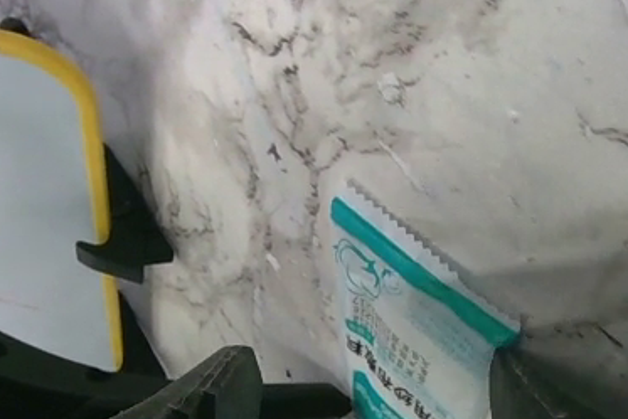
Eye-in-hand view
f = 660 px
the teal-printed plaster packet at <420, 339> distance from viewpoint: 17 centimetres.
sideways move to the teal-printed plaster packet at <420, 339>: Right: 1 centimetre.
